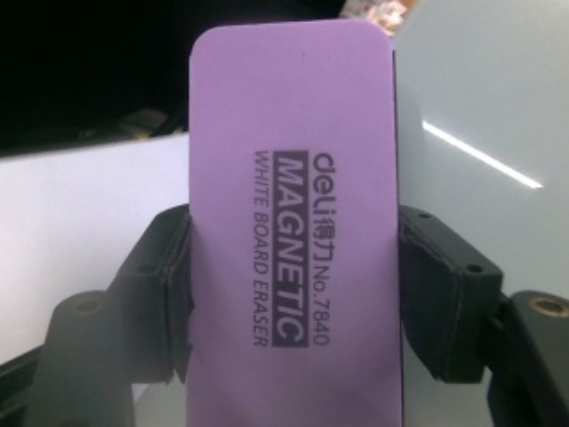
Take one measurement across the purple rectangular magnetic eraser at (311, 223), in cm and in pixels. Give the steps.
Actual span ≈ 4.6 cm
Edge pixels: (193, 223), (397, 223)
Span in pixels = 397 - 193 = 204 px
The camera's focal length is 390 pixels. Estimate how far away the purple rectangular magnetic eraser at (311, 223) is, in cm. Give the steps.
Distance from the camera = focal length × actual span / span in pixels = 390 × 4.6 / 204 = 8.8 cm
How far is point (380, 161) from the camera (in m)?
0.085
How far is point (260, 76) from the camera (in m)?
0.089
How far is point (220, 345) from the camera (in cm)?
8.9
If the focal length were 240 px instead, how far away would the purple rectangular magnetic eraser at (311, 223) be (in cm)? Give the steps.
Distance from the camera = focal length × actual span / span in pixels = 240 × 4.6 / 204 = 5.4 cm
